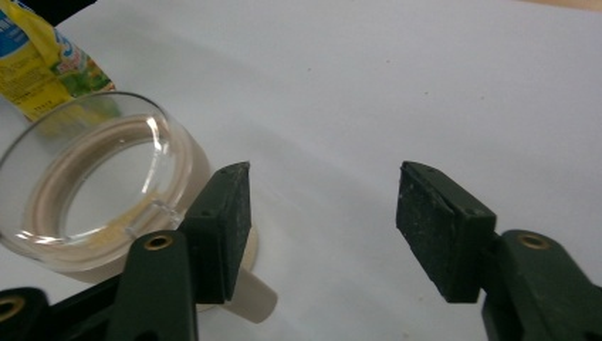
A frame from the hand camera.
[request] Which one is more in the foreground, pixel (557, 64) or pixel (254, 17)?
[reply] Pixel (557, 64)
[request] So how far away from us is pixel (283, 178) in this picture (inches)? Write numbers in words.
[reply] Nine inches
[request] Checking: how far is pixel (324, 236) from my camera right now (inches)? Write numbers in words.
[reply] Eight inches
